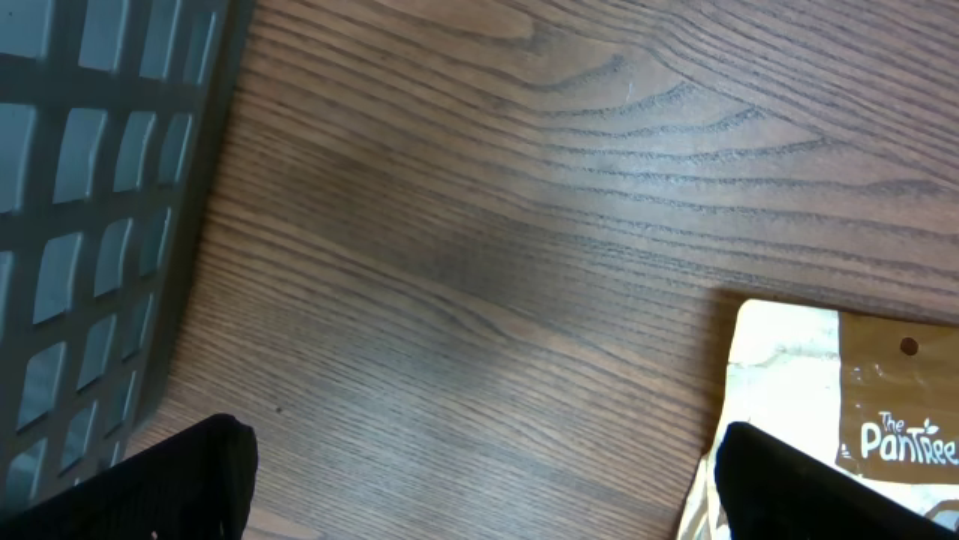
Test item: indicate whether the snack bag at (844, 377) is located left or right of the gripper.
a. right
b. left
a
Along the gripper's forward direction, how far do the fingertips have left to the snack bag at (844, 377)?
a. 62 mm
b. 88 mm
b
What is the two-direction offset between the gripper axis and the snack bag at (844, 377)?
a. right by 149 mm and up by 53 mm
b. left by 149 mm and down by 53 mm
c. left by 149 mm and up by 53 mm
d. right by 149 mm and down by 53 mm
d
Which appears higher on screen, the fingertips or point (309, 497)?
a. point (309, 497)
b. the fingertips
b
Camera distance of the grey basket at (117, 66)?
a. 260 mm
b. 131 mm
b
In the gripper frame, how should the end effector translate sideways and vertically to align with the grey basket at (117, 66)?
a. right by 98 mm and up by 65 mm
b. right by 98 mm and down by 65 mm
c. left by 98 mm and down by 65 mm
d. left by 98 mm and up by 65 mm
d
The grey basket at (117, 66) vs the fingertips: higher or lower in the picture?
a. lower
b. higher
b
